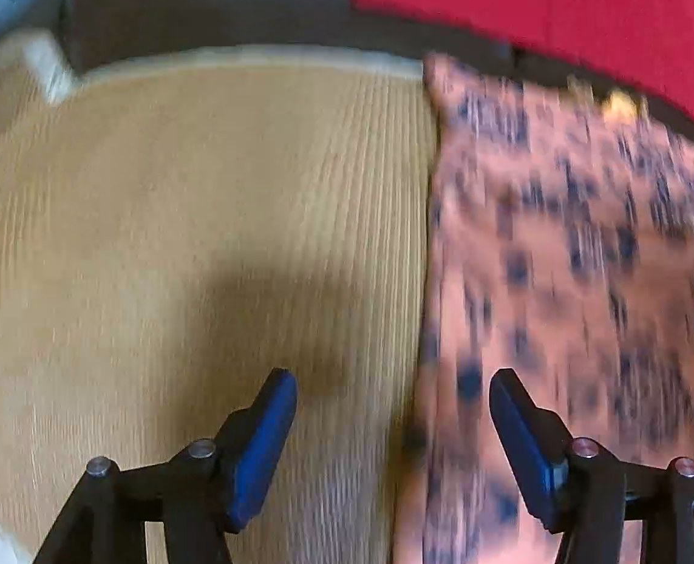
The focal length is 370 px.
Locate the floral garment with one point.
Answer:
(605, 287)

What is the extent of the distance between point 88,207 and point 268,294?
0.14m

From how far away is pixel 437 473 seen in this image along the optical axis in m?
0.13

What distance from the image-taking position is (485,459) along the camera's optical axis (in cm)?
12.9

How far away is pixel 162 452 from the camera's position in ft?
0.43

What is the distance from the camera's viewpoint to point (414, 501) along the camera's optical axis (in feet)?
0.40

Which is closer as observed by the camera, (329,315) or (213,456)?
(213,456)

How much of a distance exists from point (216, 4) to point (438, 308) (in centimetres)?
44.2

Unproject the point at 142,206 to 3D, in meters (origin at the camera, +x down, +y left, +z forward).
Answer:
(-0.042, 0.119, 0.190)

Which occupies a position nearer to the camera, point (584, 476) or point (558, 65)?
point (584, 476)

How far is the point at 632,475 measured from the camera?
59 millimetres

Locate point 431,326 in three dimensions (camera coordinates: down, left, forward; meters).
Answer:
(0.020, -0.037, 0.161)

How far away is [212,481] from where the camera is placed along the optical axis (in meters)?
0.07

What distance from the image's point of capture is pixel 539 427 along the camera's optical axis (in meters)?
0.08

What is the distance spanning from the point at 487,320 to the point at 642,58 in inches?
18.61

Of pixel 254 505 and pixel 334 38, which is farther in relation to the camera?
pixel 334 38

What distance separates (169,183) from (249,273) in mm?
82

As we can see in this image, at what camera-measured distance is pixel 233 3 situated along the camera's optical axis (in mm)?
344
